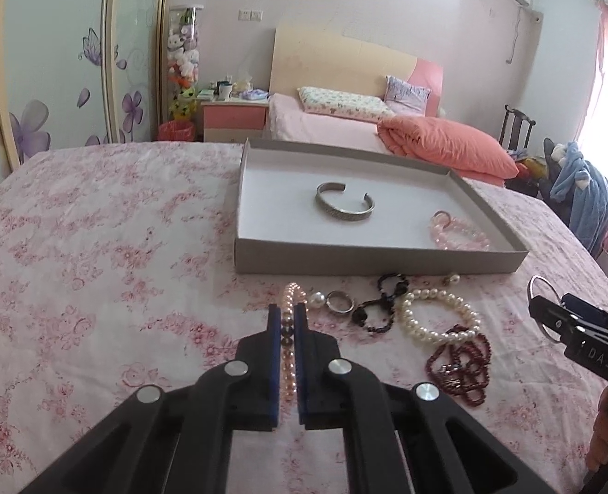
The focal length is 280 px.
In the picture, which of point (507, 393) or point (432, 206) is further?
point (432, 206)

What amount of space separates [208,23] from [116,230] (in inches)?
86.31

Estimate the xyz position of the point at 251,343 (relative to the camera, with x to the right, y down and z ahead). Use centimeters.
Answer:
(-1.7, 3.2, 8.9)

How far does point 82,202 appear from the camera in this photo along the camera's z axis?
24.9 centimetres

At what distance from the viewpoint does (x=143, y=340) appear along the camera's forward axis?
15.7 cm

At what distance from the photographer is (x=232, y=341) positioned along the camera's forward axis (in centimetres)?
17.2

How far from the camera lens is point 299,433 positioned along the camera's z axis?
0.439 ft

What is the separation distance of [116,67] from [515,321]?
5.931 feet

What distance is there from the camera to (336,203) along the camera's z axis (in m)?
0.32

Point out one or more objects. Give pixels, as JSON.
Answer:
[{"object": "pink pearl bracelet", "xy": [289, 358]}]

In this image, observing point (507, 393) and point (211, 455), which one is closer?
point (211, 455)

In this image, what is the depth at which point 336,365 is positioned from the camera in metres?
0.08

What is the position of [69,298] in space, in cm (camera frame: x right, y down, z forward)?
(-18.0, 4.1, 16.1)

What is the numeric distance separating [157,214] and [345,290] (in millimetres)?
194

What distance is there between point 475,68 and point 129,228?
3098mm

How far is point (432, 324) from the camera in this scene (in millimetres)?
209

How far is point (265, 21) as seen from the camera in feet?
5.34

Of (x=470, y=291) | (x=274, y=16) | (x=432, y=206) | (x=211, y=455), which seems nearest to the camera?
(x=211, y=455)
